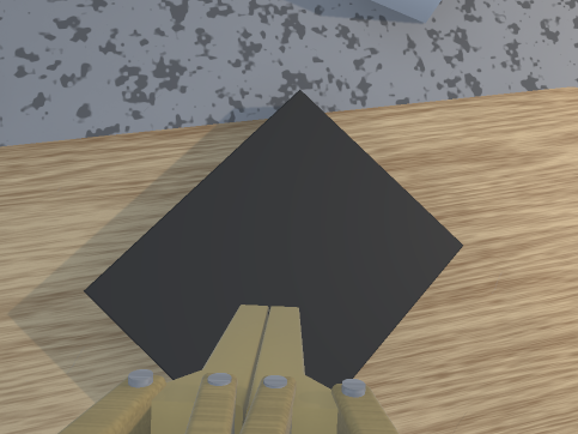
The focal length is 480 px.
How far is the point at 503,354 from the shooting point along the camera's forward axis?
253 millimetres

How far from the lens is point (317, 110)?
24.2 cm

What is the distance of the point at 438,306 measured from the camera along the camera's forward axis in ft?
0.832

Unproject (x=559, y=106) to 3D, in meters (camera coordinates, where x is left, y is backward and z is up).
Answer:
(-0.165, -0.283, 0.067)

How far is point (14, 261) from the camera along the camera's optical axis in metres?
0.235

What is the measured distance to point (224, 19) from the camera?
0.269m

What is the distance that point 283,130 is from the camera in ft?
0.782

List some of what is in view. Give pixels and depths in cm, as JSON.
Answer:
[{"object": "box", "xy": [280, 251], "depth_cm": 22.8}]

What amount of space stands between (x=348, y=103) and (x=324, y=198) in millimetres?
66

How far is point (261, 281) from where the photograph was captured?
8.85 inches

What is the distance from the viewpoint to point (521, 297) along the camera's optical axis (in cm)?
25.9

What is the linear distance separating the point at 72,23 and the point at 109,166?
0.270 feet

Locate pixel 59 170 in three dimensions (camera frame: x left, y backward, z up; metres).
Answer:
(0.115, -0.244, 0.023)

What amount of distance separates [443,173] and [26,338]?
227mm

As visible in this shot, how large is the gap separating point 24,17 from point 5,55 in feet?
0.077
